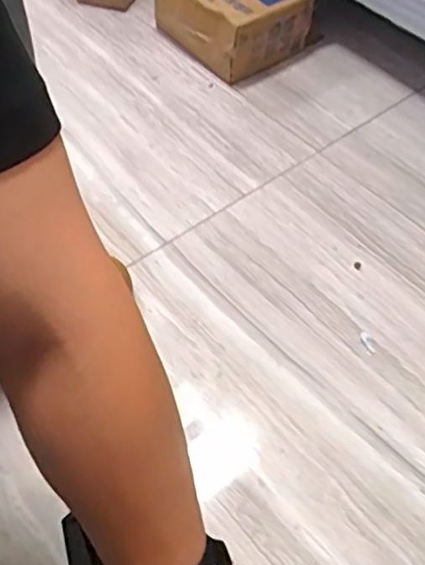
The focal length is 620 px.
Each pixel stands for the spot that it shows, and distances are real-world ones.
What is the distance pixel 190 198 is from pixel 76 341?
540 millimetres

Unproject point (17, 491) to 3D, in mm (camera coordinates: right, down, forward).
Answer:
(-183, 197, 570)

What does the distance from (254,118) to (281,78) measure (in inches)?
4.30

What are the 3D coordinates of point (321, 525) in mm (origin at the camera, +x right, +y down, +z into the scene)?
(97, 218, 558)

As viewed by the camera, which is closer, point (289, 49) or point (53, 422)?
point (53, 422)

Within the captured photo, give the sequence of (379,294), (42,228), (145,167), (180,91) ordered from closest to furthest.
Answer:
(42,228) < (379,294) < (145,167) < (180,91)

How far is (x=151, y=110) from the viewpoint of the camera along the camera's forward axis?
89.6 centimetres

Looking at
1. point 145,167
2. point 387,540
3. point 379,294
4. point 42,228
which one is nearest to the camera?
point 42,228

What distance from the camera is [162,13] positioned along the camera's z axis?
3.224 feet

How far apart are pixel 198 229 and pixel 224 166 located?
0.12 meters

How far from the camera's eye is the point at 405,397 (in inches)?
25.11

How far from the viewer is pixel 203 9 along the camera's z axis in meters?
0.91

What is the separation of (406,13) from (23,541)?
2.607ft

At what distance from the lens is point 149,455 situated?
0.957 feet

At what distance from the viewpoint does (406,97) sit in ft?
3.02

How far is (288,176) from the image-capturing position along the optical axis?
2.707 feet

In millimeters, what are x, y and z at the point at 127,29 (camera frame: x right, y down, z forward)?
(-137, -405, 1004)

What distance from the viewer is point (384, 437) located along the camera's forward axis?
0.61 metres

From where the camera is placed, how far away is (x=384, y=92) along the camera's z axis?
3.057 ft

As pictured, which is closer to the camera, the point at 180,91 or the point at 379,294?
the point at 379,294

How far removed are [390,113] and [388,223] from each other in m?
0.20

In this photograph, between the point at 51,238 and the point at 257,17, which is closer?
the point at 51,238

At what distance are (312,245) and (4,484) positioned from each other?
0.43 metres
